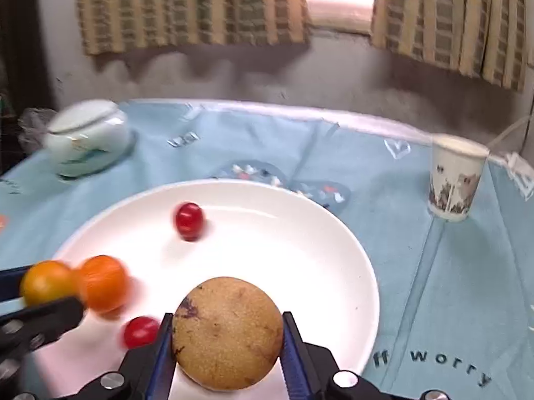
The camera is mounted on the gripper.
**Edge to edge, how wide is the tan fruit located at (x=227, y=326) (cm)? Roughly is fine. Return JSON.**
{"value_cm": 4}

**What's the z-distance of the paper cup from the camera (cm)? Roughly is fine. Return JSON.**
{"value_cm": 24}

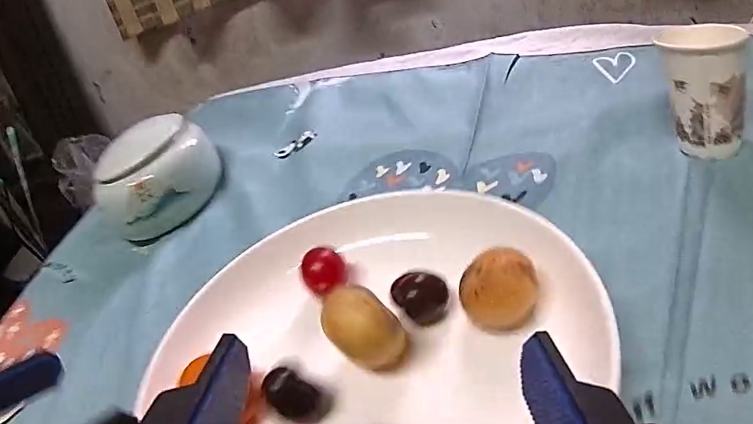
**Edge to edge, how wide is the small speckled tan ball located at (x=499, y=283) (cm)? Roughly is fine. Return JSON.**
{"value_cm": 4}

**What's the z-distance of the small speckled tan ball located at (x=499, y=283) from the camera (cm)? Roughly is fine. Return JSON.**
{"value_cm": 23}

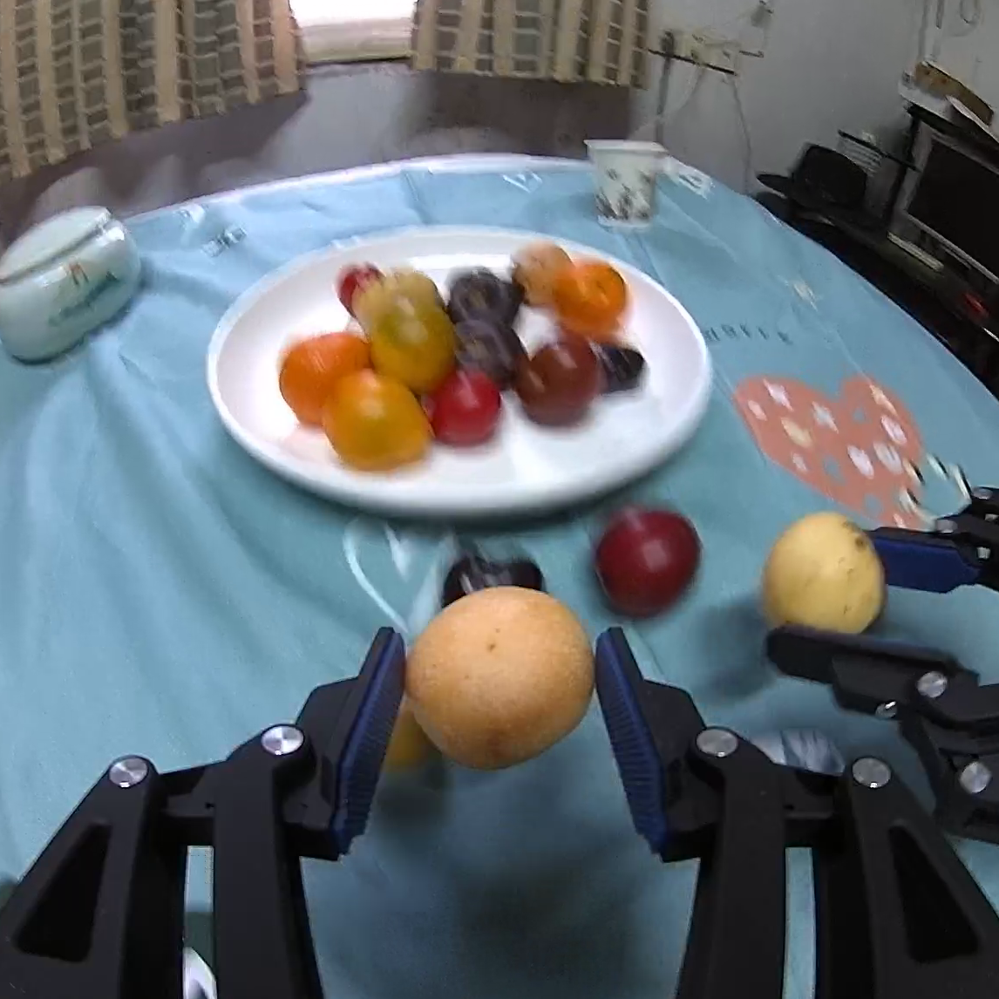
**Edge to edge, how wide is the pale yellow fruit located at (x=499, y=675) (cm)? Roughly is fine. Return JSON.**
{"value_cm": 4}

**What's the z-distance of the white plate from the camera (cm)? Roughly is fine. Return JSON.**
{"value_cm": 25}

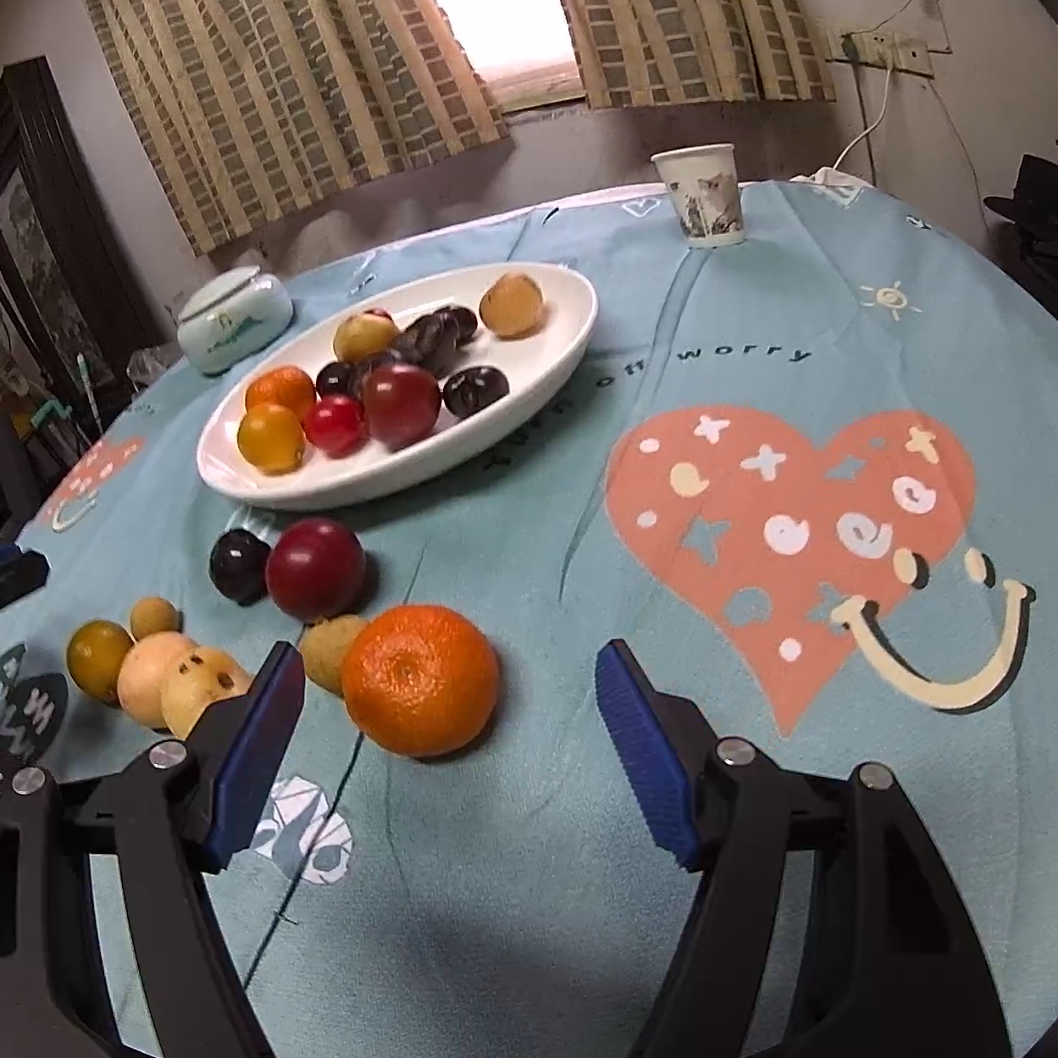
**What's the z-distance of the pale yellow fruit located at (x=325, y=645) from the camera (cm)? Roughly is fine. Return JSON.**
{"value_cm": 16}

